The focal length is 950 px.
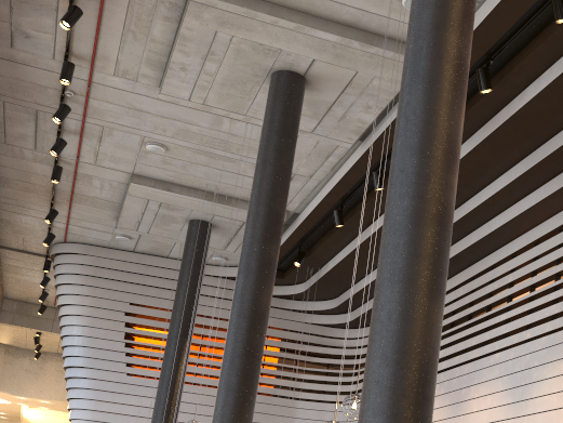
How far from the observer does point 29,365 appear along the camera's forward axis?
29.2 metres

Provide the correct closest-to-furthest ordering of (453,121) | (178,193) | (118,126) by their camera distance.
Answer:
(453,121) → (118,126) → (178,193)

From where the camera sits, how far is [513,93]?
9.58 meters

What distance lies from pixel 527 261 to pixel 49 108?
6.24 meters

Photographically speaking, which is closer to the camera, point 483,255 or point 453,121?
point 453,121

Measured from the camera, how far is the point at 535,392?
10281 mm

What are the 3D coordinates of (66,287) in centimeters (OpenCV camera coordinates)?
(-389, 139, 1762)

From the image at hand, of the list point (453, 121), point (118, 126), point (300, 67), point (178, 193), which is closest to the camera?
point (453, 121)

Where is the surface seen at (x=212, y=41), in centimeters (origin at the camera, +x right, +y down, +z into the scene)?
(-68, -168, 974)

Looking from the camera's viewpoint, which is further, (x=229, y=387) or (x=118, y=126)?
(x=118, y=126)

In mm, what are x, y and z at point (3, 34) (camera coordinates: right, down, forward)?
(-2952, -1879, 10618)

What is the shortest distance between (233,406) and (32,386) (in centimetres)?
2155

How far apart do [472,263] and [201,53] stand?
5163 mm

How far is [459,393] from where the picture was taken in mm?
12249

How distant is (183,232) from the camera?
1568 cm

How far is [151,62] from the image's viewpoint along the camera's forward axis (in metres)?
10.7

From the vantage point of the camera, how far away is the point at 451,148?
5119 mm

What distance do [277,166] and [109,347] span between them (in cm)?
866

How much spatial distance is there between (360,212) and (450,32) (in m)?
8.16

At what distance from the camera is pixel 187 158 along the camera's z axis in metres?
13.1

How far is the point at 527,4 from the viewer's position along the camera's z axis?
320 inches

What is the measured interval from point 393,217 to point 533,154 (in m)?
5.74

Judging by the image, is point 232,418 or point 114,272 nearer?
point 232,418
